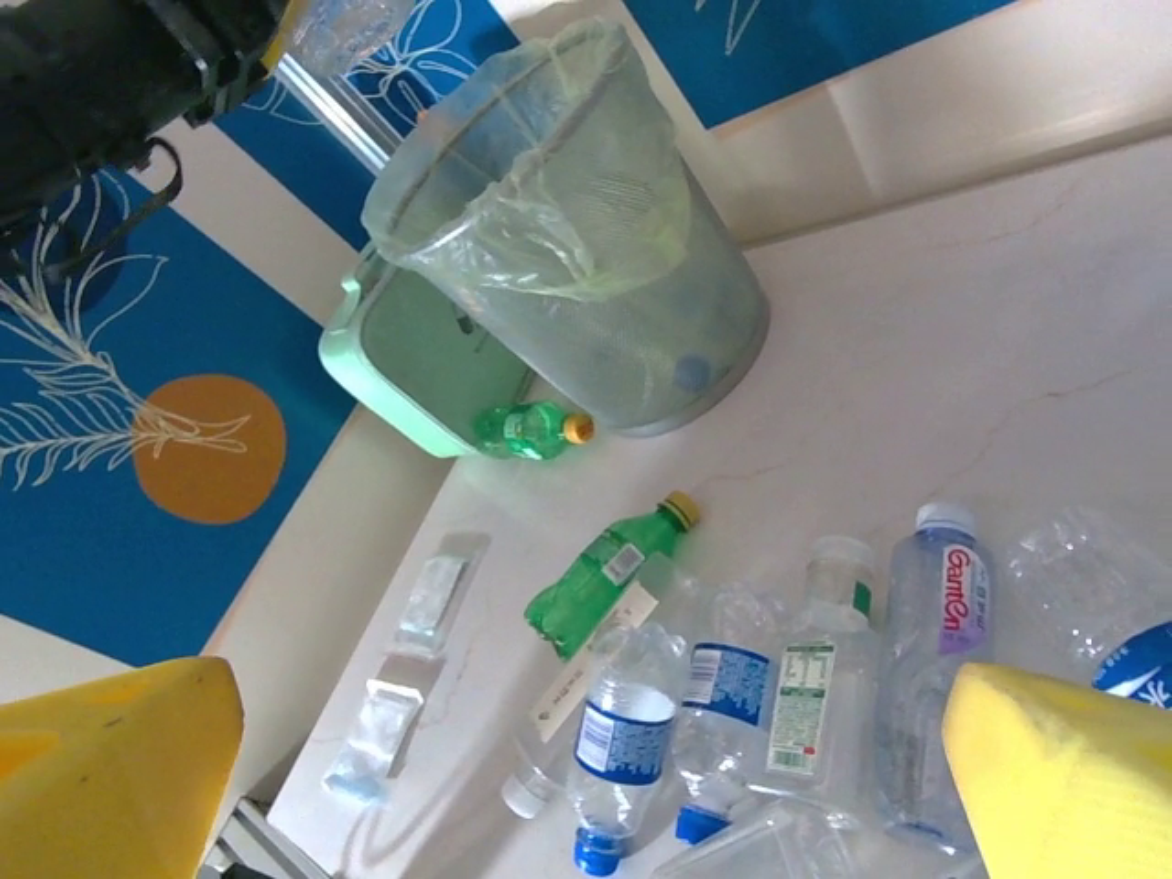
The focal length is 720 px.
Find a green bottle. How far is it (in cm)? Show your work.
Pixel: (568, 608)
Edges: (543, 636), (684, 495)
Size in the image = √((684 − 543)² + (636 − 495)²) = 199 px
Actual size ≈ 15.9 cm
Distance = focal length × actual size / size in the image = 720 × 15.9 / 199 = 57.5 cm
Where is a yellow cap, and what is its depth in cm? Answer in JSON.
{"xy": [678, 502], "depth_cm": 58.5}
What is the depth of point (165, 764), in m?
0.080
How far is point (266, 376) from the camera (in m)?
0.815
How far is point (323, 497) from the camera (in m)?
0.855
